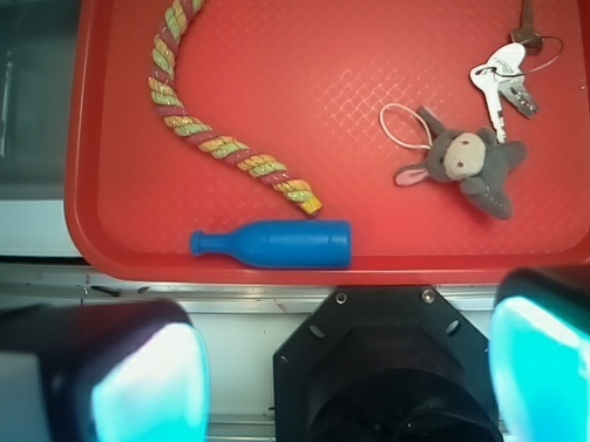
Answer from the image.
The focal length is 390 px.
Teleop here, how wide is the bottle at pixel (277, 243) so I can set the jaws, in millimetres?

32 mm

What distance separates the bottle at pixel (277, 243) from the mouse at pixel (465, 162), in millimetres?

135 mm

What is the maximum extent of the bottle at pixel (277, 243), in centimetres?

10.9 cm

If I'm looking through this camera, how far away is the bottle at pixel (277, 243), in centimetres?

25.4 cm

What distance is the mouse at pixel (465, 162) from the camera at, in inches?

10.1 in

